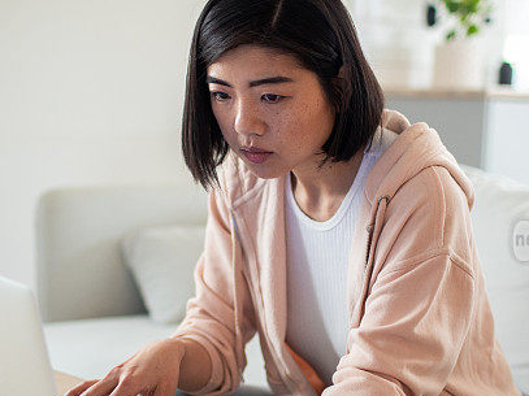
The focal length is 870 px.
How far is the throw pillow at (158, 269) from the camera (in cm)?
227.1
